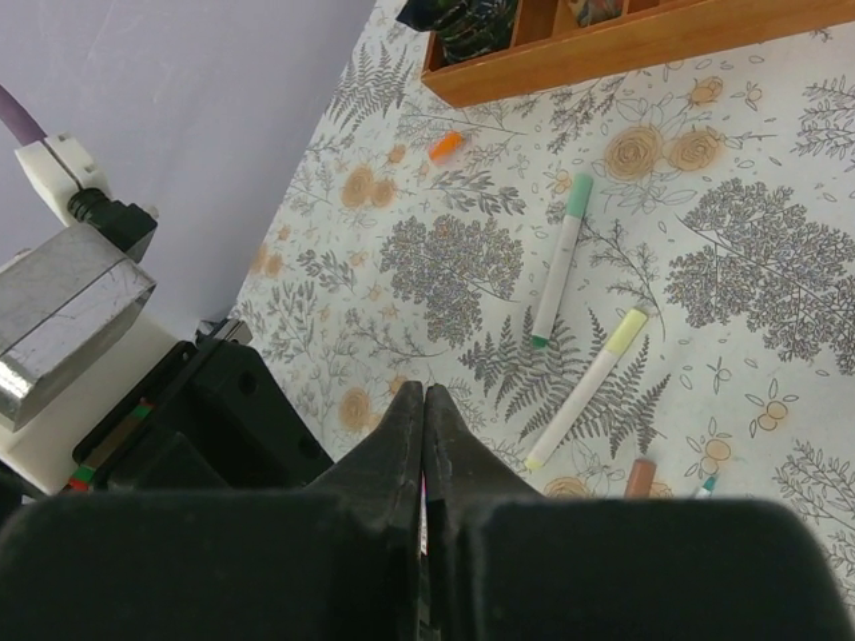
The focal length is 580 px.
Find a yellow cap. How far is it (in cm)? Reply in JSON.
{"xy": [617, 343], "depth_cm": 35.6}
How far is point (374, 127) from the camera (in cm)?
57.6
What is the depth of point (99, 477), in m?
0.157
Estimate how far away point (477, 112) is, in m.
0.487
